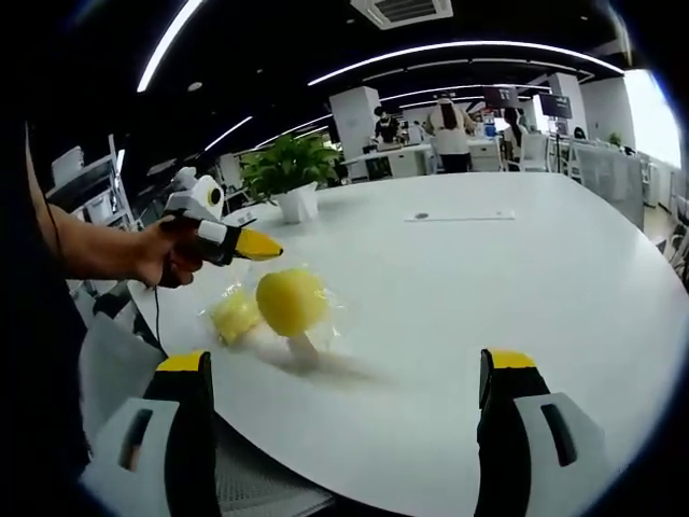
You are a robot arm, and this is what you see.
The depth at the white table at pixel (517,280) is 10.7 inches.
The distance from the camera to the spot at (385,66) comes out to 145.9 inches.
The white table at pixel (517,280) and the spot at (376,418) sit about 10.9 inches from each other.
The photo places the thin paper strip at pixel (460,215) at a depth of 20.7 inches.
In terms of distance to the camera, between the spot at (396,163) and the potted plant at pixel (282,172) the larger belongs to the spot at (396,163).
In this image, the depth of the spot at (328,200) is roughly 40.2 inches.
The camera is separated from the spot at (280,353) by 11.1 inches.
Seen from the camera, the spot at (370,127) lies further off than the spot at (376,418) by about 190.3 inches.
